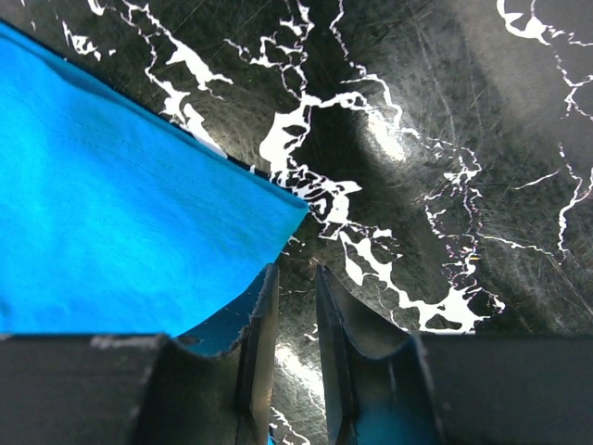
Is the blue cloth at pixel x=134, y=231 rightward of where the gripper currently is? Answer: no
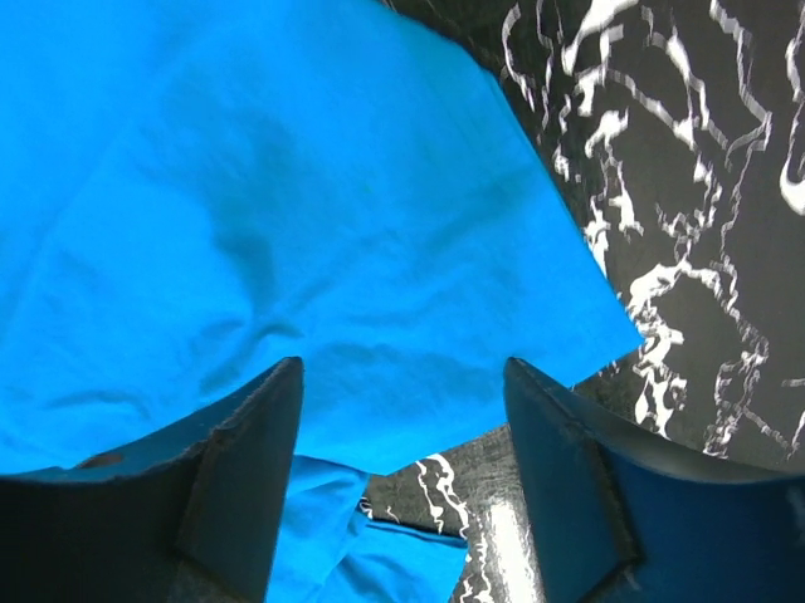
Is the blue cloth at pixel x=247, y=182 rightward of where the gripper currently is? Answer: no
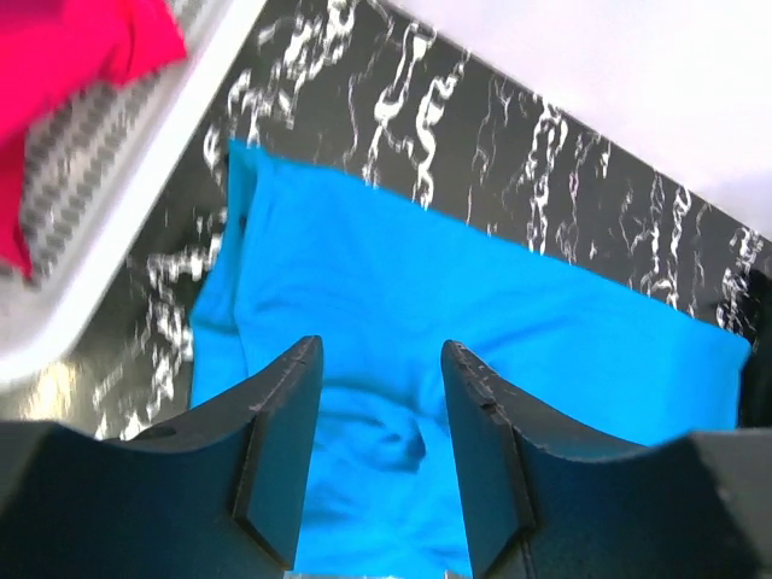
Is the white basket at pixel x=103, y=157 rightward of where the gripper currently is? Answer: no
